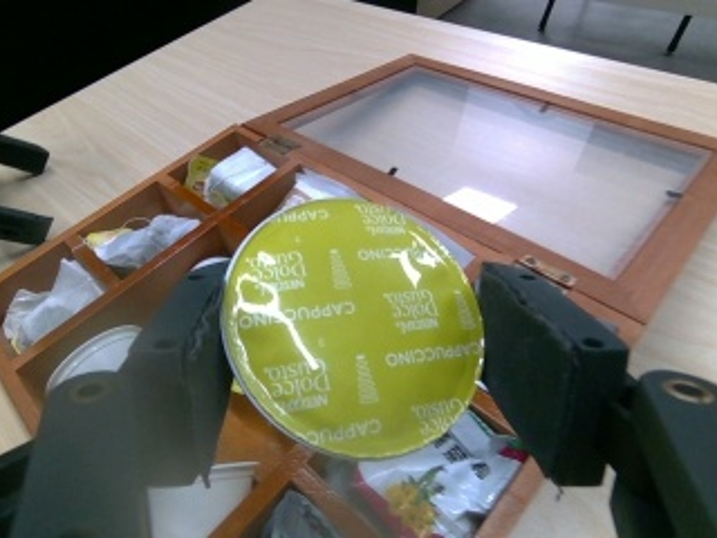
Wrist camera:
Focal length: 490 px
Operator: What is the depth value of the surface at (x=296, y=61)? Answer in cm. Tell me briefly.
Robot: Estimated at 48.4 centimeters.
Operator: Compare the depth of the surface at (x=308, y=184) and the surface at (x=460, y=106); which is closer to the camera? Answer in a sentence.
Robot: The surface at (x=308, y=184) is closer.
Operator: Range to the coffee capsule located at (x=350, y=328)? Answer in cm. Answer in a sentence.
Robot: Its depth is about 8.7 centimeters.
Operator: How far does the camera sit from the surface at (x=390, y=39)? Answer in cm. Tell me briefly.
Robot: Close to 49.4 centimeters.
